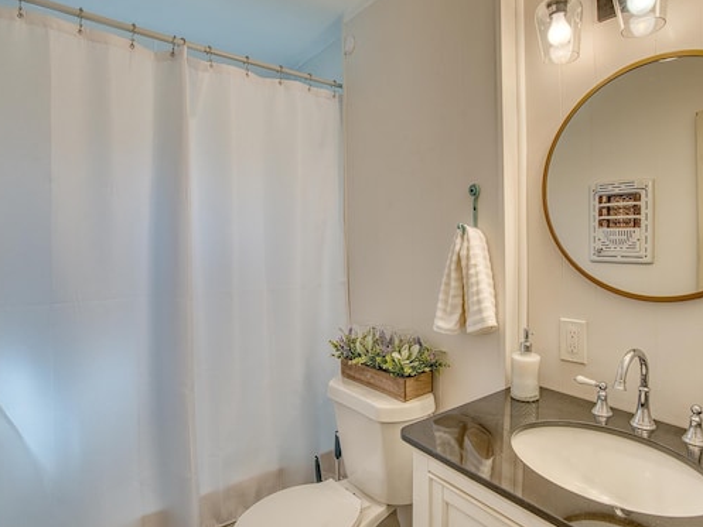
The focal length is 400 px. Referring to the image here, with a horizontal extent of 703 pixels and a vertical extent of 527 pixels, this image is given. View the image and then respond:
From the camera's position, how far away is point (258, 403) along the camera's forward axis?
70.5 inches

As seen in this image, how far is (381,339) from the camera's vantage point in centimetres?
158

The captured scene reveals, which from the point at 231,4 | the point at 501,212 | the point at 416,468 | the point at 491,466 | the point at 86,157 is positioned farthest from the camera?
the point at 231,4

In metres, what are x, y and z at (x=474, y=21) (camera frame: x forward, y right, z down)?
(1.27, 0.41, -0.81)

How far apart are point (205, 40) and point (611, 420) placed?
2.51 m

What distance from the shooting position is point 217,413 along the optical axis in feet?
5.62

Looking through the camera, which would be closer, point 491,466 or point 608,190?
point 491,466

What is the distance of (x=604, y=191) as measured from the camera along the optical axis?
3.36 ft

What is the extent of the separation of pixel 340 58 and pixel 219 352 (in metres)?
1.53

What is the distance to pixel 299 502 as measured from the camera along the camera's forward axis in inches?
55.4

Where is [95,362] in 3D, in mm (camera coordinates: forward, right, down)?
(1504, -889, 344)

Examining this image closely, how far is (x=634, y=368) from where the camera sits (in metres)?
0.97

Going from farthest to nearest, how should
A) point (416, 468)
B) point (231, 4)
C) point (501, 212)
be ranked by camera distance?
point (231, 4) → point (501, 212) → point (416, 468)

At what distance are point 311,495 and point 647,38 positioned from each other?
172cm

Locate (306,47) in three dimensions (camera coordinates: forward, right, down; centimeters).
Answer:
(222, -24, -121)

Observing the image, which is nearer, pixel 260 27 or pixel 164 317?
pixel 164 317

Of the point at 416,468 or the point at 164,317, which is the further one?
the point at 164,317

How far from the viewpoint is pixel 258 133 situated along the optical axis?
5.82 ft

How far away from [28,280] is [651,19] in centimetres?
192

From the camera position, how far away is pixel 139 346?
1578 millimetres

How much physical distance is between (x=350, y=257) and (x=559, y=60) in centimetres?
119

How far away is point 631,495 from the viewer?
85cm

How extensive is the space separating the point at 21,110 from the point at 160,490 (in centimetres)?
141
